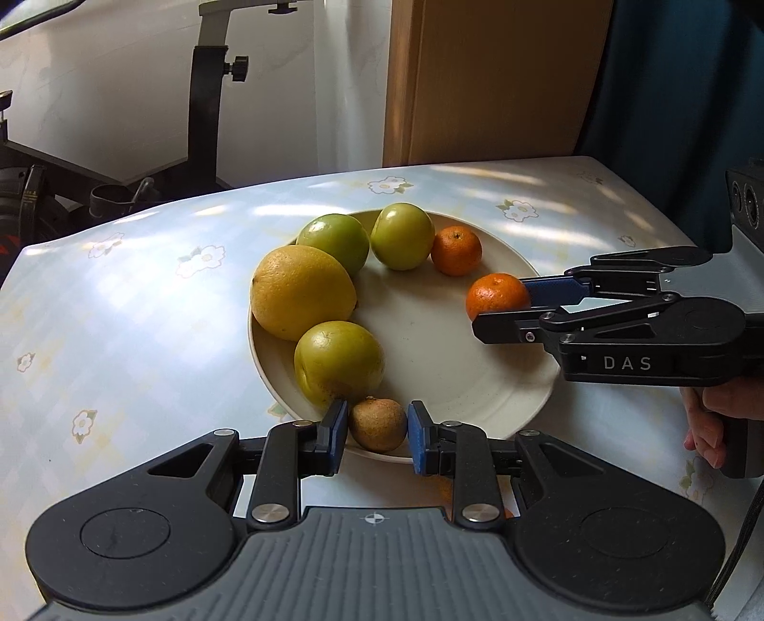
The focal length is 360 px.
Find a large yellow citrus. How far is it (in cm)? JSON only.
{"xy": [301, 287], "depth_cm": 18.2}
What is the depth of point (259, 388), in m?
0.20
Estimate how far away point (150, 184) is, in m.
0.44
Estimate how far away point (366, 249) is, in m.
0.24
